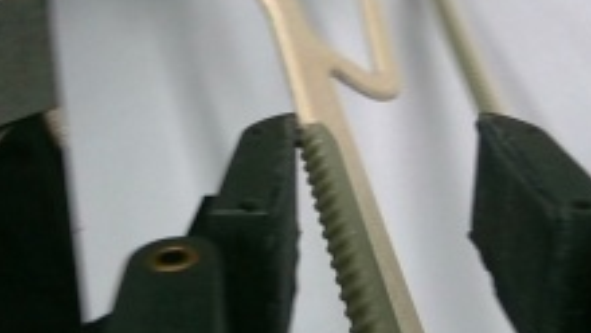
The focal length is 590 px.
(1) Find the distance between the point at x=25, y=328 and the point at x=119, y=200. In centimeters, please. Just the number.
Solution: 11.4
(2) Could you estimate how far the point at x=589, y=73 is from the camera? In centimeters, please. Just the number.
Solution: 25.6
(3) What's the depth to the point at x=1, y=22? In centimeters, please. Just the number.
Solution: 132.5
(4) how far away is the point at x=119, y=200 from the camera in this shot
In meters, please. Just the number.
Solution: 0.260
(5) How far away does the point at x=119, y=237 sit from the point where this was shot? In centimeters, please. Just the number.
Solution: 25.0
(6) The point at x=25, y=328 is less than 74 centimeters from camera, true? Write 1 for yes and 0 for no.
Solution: 1
